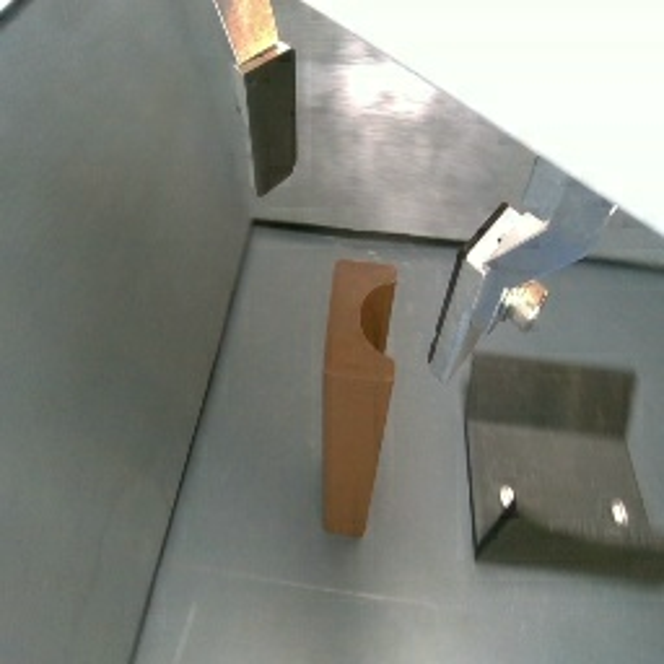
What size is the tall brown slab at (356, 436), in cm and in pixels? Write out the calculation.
Physical size ≈ 15.1 cm
Edges: (354, 535), (362, 263)
Size in the image = √((362 - 354)² + (535 - 263)²) = 272 px
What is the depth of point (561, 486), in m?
0.287
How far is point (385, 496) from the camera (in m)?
0.292
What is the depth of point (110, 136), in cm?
31.2
